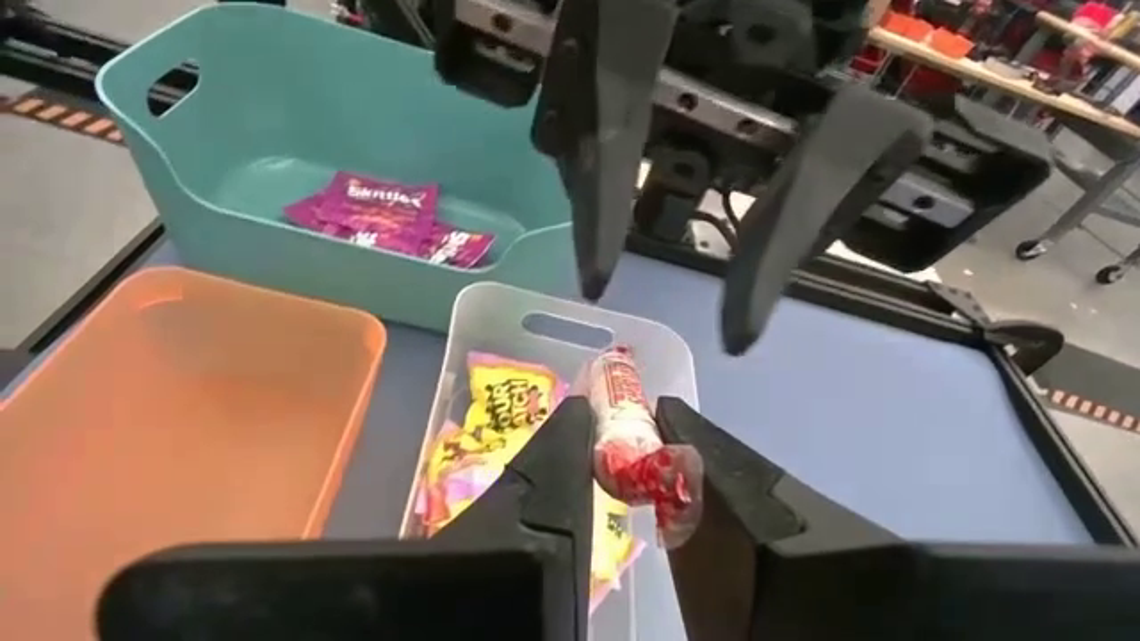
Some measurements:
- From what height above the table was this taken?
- 30.7 centimeters
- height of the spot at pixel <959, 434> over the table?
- 0.0 centimeters
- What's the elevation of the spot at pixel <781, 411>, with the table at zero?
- 0.0 centimeters
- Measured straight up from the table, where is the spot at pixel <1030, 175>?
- 25.9 centimeters
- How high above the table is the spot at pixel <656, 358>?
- 6.5 centimeters
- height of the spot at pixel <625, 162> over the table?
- 24.1 centimeters
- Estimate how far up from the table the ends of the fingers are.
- 22.2 centimeters
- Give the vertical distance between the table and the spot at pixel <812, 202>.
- 24.4 centimeters
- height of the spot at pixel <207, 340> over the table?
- 2.5 centimeters
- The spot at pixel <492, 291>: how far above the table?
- 8.0 centimeters
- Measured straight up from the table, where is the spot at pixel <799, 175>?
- 24.7 centimeters
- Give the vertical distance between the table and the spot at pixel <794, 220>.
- 24.1 centimeters
